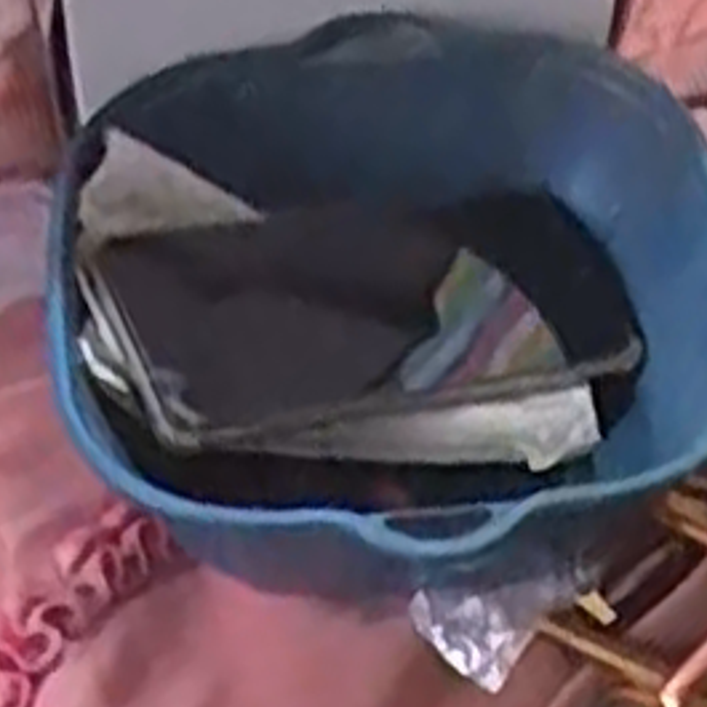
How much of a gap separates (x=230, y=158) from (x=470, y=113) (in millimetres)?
77

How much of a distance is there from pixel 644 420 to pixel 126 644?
0.536 ft

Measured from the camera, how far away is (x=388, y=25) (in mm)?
549

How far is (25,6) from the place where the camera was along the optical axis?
24.60 inches

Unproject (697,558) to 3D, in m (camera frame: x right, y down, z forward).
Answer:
(0.102, 0.061, 0.506)

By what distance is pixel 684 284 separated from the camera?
49.4 centimetres

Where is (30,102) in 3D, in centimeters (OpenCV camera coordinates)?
(-10.9, -8.4, 60.5)

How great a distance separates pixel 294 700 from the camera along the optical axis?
1.528ft

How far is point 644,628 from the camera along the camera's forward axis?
1.572 feet

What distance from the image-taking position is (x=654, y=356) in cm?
50.9

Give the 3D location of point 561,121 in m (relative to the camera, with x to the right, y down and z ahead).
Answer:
(0.064, -0.071, 0.536)

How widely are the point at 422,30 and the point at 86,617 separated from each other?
0.685 ft

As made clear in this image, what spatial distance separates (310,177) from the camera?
1.834 feet

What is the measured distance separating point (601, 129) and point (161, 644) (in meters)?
0.199

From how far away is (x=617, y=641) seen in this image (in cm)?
47.5

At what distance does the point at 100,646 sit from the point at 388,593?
0.278 ft

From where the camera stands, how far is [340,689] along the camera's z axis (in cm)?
46.3

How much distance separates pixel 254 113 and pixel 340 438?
125 mm
